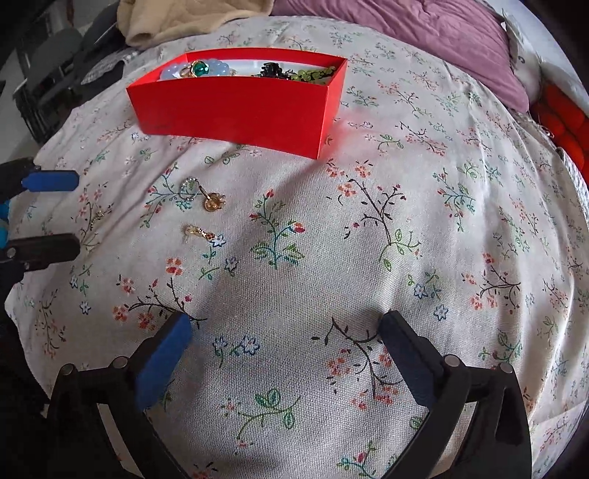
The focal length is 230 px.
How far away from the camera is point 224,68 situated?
15.5cm

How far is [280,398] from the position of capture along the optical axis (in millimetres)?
82

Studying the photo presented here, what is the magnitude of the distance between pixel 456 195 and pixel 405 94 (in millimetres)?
174

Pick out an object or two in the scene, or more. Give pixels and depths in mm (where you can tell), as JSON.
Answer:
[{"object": "gold earring", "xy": [213, 203], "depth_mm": 136}, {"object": "green stone", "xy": [198, 68], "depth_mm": 146}, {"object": "red box", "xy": [235, 110], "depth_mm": 133}, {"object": "purple cover", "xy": [423, 33]}, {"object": "silver ring", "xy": [189, 186]}]

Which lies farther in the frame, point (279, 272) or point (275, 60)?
point (275, 60)

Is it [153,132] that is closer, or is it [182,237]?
[182,237]

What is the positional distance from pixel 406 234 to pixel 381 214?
0.019 metres

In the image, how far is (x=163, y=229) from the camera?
12.5cm

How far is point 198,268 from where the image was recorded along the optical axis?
116 mm

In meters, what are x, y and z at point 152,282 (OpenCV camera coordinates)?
(-0.075, 0.019, 0.109)

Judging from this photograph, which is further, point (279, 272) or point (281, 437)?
point (279, 272)

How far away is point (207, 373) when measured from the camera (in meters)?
0.086

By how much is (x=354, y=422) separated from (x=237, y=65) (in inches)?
11.28

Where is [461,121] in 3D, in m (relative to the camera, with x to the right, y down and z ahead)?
(0.231, -0.170, 0.197)

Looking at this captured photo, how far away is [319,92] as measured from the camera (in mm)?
106

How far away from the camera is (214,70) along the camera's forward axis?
0.154 m

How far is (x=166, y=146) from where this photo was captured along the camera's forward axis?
163 mm

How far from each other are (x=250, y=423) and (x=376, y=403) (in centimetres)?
5.7
